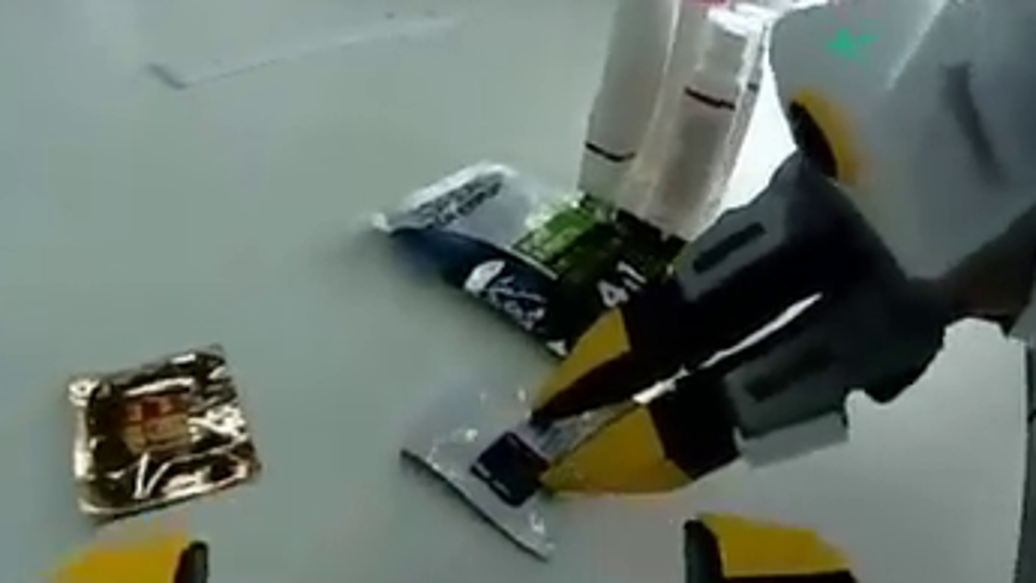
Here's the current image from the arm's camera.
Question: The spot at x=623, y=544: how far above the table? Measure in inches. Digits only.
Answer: 0.0

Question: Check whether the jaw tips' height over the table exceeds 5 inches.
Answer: no

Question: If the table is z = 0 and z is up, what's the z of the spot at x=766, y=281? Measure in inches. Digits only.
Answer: 3.0

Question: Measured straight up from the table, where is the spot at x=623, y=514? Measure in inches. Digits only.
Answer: 0.0

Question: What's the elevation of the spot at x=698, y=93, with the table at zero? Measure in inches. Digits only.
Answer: 3.2

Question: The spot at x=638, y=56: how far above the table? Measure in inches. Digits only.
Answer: 3.5

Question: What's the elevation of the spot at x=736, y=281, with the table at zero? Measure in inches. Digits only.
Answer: 2.8

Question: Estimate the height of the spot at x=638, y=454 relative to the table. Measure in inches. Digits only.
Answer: 1.4

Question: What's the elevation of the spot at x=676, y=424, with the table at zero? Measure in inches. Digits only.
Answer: 1.8

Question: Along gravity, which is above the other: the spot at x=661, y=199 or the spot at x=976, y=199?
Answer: spot at x=976, y=199

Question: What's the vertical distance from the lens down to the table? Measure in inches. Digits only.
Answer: 7.2

